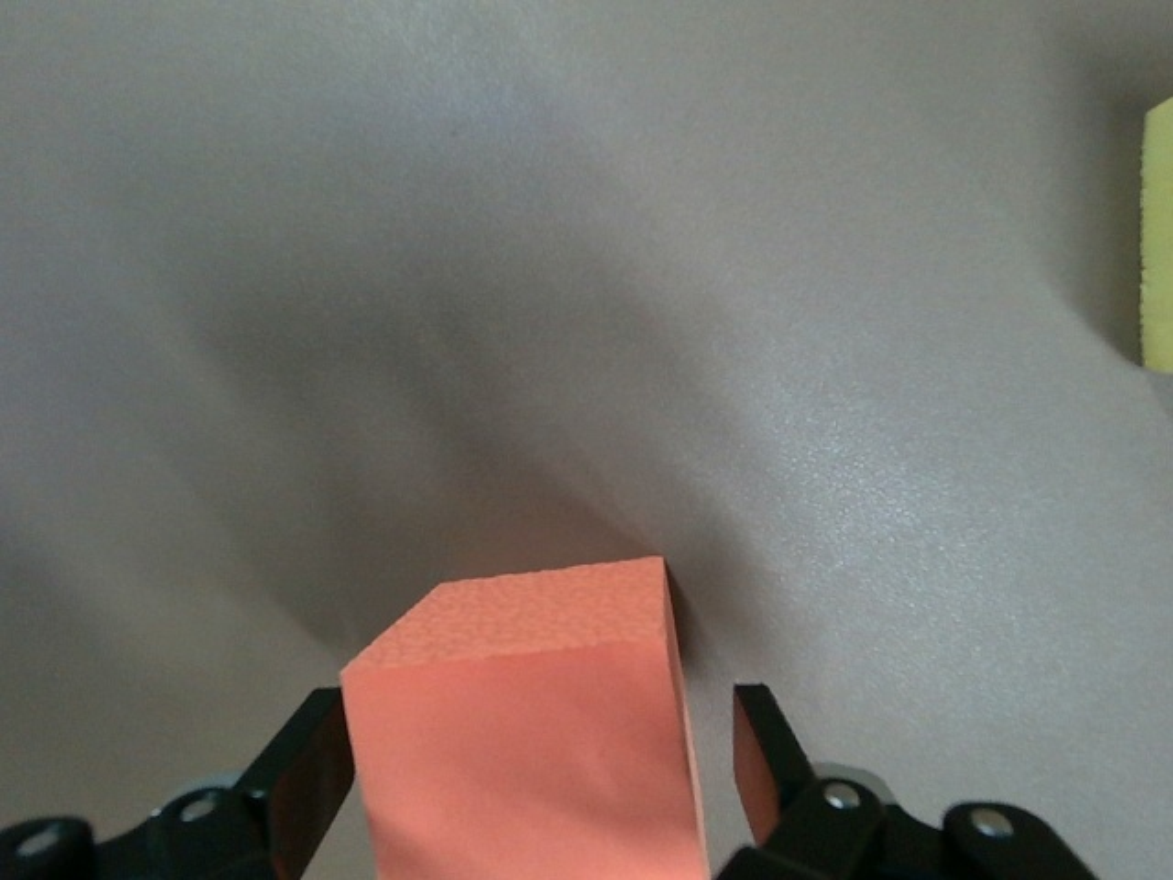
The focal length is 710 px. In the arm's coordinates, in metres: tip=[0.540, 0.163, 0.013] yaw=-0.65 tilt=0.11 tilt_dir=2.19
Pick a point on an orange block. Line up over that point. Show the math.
Orange block: at (519, 715)
Going straight down, the gripper lands at: (544, 701)
Offset right in the picture: about 0.003 m
Offset up in the picture: about 0.020 m
Picture right, in the arm's axes = (cos(yaw), sin(yaw)) = (cos(-0.65), sin(-0.65)) = (0.796, -0.605)
Picture up, in the arm's axes = (-sin(yaw), cos(yaw)) = (0.605, 0.796)
Move = offset right * picture right + offset up * picture up = 0.003 * (0.796, -0.605) + 0.020 * (0.605, 0.796) = (0.014, 0.014) m
Goal = tip + move = (0.540, 0.163) + (0.014, 0.014) = (0.554, 0.177) m
Length of the move = sqrt(0.014^2 + 0.014^2) = 0.01980 m
Already lined up (within 0.02 m)? 0.01980 < 0.02, so yes
